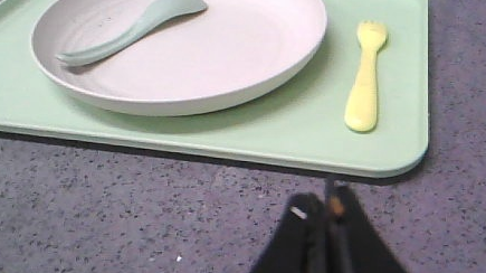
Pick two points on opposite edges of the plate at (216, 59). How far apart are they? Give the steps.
Physical size ≈ 21.7 cm
Opposite edges: (31, 46), (326, 29)
Size in the image = √((326 - 31)² + (46 - 29)²) = 295 px
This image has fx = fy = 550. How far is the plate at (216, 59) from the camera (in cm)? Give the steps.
Distance from the camera = focal length · physical size / size in the image = 550 · 21.7 / 295 = 40.5 cm
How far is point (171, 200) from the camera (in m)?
0.323
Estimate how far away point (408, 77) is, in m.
0.426
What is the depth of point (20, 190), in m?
0.329
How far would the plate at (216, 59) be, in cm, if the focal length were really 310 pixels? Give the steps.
Distance from the camera = focal length · physical size / size in the image = 310 · 21.7 / 295 = 22.8 cm
